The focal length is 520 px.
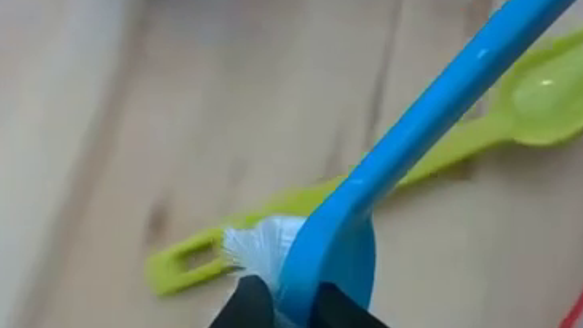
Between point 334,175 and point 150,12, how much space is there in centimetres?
14.3

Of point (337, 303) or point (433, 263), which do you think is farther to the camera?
point (433, 263)

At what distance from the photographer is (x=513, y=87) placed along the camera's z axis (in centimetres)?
23.5

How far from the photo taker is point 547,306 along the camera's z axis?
0.647 feet

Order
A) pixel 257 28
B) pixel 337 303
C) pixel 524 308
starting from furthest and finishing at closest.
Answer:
pixel 257 28 > pixel 524 308 > pixel 337 303

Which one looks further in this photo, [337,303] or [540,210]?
[540,210]

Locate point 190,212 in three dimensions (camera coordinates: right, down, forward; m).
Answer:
(-0.045, 0.021, 0.225)

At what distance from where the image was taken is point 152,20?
0.933 feet

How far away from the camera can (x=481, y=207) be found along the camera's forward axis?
0.218 m

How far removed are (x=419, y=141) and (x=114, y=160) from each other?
0.173 metres

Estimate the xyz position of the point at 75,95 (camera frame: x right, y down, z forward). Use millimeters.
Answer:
(-111, -35, 263)

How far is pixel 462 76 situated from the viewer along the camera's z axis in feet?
0.346

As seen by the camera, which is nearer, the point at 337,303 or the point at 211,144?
the point at 337,303

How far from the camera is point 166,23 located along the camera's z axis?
0.926 ft

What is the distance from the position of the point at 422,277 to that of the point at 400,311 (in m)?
0.016

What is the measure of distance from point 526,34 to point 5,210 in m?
0.223

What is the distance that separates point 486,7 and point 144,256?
204 mm

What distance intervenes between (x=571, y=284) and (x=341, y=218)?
13.9 cm

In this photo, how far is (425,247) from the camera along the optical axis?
0.211m

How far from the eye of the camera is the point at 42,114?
25.8 cm

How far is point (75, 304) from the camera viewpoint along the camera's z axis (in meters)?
0.204

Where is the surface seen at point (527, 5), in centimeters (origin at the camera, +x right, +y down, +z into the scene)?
(4.4, -2.9, 10.4)

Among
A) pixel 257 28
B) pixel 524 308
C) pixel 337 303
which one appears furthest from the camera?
pixel 257 28
